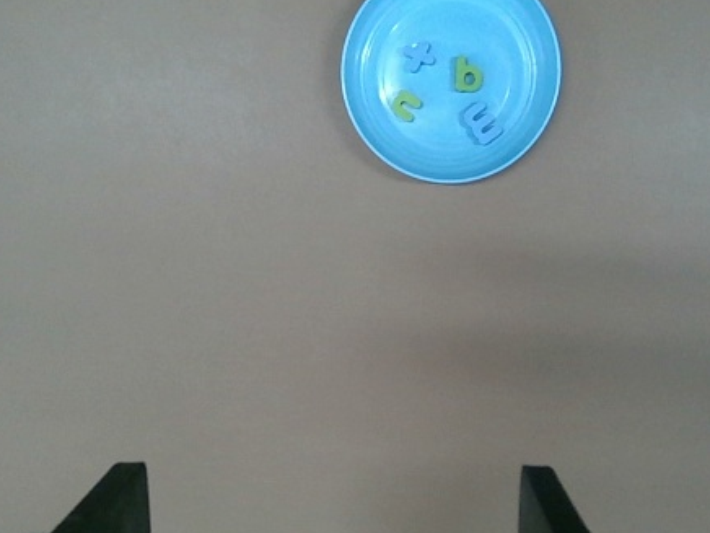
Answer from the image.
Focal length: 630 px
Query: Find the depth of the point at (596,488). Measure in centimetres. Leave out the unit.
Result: 65
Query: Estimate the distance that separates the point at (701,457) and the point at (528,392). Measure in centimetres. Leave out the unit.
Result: 20
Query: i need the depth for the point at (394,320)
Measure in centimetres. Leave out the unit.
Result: 63
